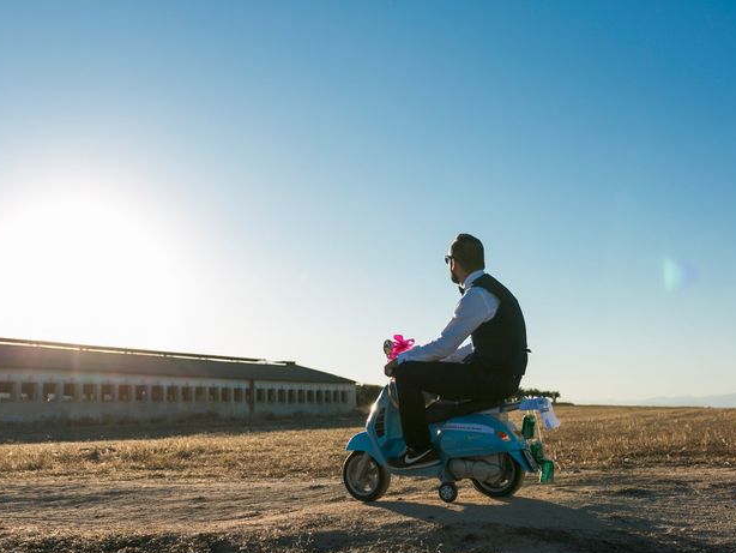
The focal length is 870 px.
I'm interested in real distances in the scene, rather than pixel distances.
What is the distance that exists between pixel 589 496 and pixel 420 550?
7.56 ft

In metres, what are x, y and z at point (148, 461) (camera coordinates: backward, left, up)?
(-16.38, 4.15, -3.48)

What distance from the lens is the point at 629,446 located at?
1620cm

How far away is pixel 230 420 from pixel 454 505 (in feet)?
179

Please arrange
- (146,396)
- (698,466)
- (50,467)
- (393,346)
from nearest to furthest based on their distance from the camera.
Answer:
(393,346) → (698,466) → (50,467) → (146,396)

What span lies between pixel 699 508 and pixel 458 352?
231 centimetres

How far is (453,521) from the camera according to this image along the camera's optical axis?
620 cm

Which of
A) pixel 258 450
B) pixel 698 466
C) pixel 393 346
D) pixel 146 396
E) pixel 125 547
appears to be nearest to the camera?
pixel 125 547

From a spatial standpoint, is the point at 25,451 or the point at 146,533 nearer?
the point at 146,533

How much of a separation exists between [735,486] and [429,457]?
3175 mm

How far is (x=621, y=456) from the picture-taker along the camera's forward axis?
47.2 ft

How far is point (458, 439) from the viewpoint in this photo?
708cm

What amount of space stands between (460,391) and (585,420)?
30.5 m

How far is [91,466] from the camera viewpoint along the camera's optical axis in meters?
15.6

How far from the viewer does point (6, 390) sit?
162 ft

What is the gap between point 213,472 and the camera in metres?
13.7

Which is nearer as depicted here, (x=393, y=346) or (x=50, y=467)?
(x=393, y=346)

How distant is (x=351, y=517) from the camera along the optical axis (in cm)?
657

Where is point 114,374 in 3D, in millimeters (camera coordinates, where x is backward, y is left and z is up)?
(-55893, 16303, -6326)

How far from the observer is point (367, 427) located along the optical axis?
782 centimetres

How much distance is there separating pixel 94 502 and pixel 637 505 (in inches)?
214

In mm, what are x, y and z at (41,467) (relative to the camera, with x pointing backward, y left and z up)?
(-15829, 5950, -3473)

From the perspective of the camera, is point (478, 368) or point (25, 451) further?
point (25, 451)
